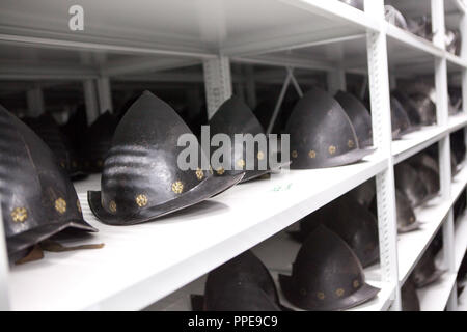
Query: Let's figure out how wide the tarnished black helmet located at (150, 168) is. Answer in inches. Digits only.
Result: 9.9
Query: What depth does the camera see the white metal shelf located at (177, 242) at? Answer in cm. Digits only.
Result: 137.2
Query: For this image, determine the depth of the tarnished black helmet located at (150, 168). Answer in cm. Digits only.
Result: 155.2
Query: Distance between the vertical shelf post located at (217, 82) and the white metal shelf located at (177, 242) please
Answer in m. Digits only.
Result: 1.128
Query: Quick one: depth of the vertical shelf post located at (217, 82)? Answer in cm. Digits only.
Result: 241.5
